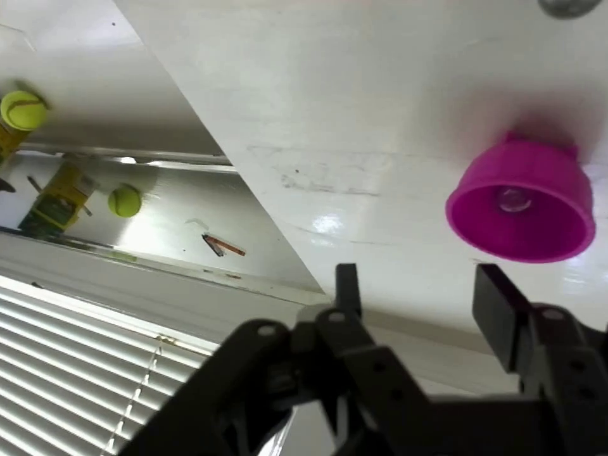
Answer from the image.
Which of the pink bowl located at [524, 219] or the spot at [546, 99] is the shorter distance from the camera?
spot at [546, 99]
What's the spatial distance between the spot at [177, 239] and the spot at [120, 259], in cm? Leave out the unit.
45.9
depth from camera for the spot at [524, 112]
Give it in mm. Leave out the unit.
180
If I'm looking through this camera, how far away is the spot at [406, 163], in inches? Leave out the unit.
9.3
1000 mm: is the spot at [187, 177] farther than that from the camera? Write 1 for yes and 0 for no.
0
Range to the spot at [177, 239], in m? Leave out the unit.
1.098
